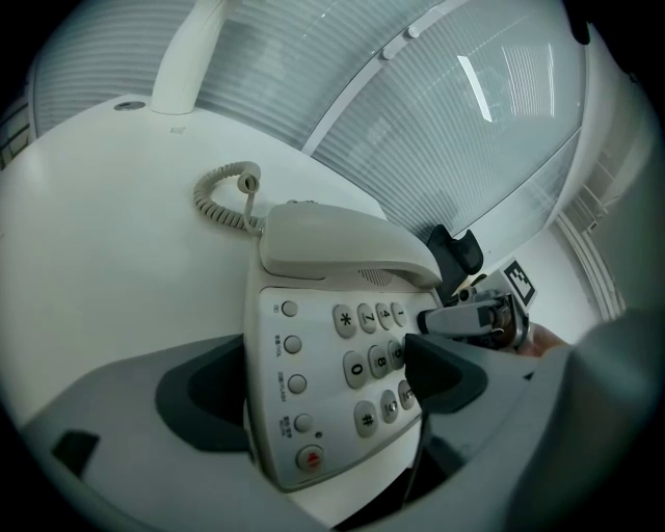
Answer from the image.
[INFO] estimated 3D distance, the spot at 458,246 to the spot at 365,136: 77.1 centimetres
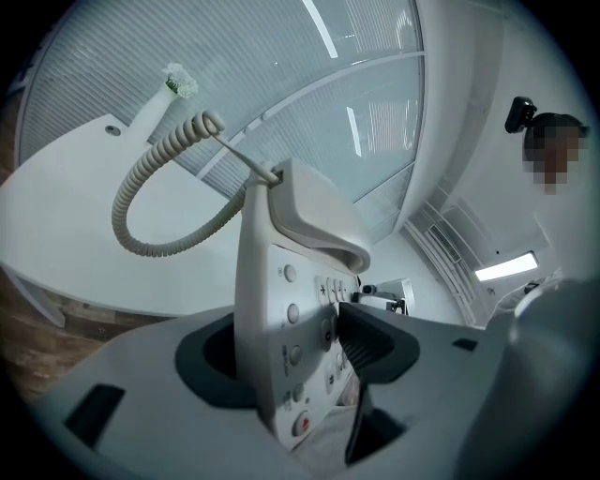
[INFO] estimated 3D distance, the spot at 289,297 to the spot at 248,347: 2.7 centimetres
